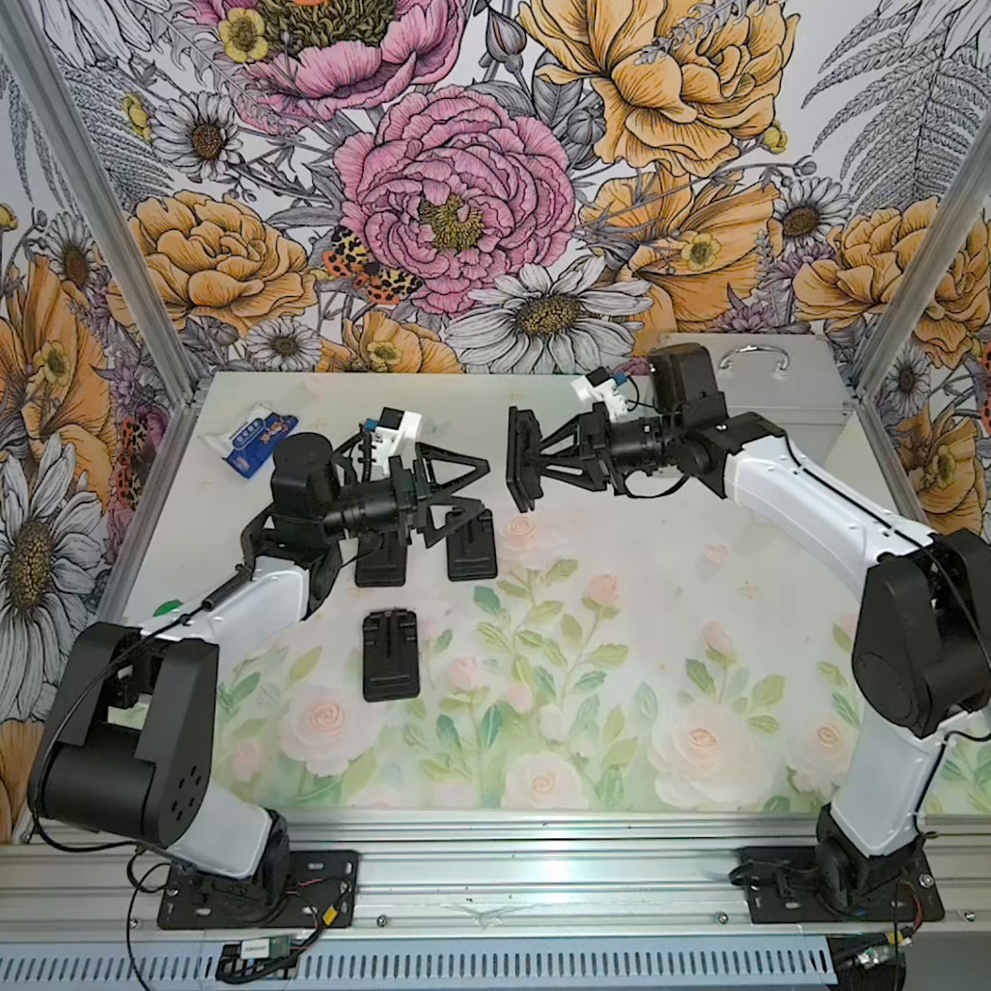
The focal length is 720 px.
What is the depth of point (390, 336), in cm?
121.0
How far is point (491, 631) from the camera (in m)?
0.947
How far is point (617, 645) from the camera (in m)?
0.937
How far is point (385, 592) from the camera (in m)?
0.982
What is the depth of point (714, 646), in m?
0.934
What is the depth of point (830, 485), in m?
0.590
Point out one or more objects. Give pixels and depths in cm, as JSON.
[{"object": "blue white packet", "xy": [252, 450], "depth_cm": 112.3}]
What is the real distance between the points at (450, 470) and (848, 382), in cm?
73.3
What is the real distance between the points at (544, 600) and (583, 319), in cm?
47.1
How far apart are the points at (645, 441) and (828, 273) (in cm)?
56.7
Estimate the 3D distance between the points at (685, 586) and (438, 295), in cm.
58.1
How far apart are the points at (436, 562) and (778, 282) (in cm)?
68.9
